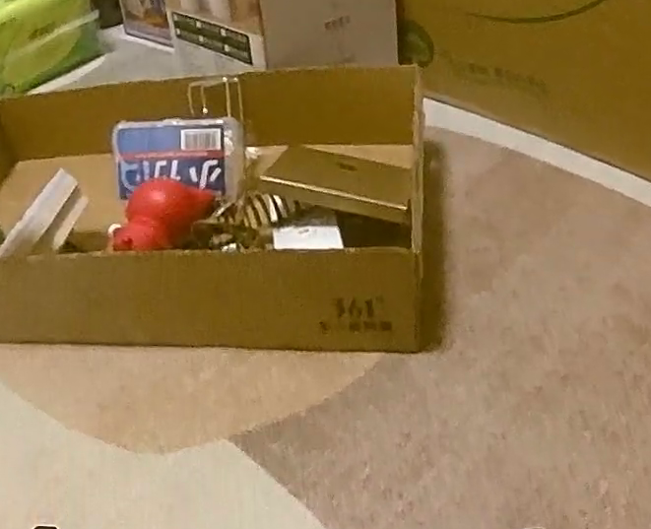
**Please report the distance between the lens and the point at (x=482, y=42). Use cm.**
~52.0 centimetres

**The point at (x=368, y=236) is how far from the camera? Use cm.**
~44.5 centimetres

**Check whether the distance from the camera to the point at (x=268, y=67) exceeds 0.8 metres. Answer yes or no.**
No

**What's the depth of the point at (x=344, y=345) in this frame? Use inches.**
~14.5 inches

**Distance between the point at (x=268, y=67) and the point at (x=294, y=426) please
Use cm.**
~26.8 centimetres

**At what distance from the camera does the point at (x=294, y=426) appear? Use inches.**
~13.3 inches

